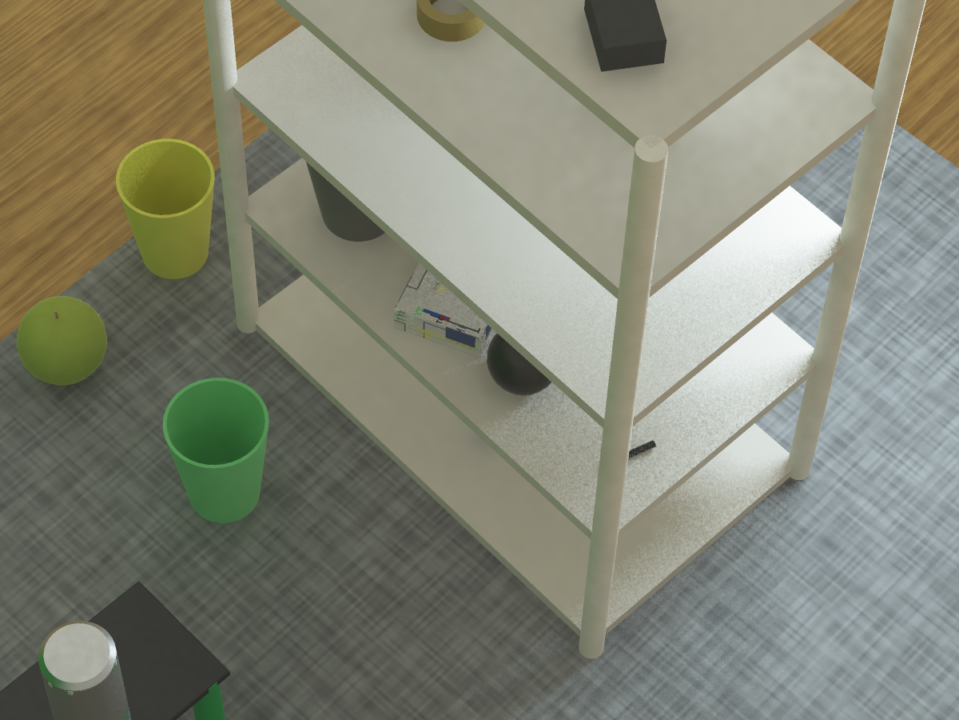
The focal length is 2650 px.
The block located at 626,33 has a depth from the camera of 1.59 m.
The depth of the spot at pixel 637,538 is 2.17 m.
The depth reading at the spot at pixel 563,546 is 2.17 m.
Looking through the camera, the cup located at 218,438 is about 2.19 m away.
